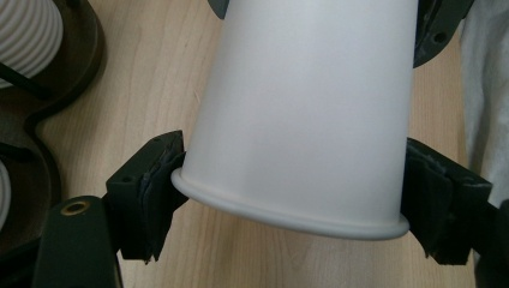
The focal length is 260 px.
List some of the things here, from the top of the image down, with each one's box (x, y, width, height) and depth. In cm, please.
light grey cloth: [461, 0, 48, 206]; 23.7 cm
black metal cup holder: [0, 0, 104, 256]; 14.3 cm

